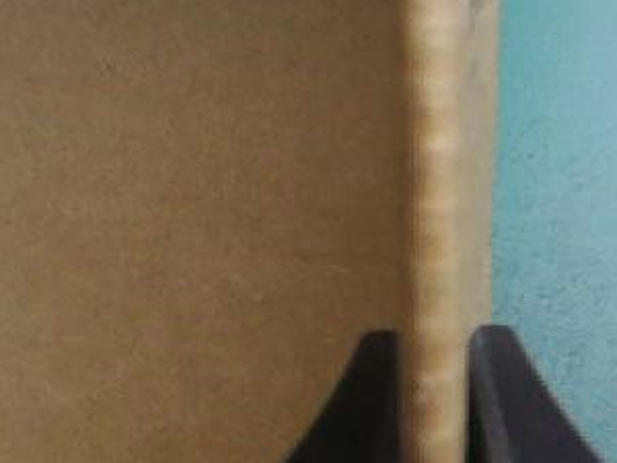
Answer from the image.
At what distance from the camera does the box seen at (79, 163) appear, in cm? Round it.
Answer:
20 cm
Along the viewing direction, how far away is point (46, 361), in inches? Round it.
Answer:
8 in
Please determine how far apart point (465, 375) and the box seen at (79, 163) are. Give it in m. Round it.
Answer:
0.12 m
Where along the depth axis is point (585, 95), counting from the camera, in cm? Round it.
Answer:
54 cm
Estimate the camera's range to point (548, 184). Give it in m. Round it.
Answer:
0.52 m
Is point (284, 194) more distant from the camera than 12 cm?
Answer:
yes
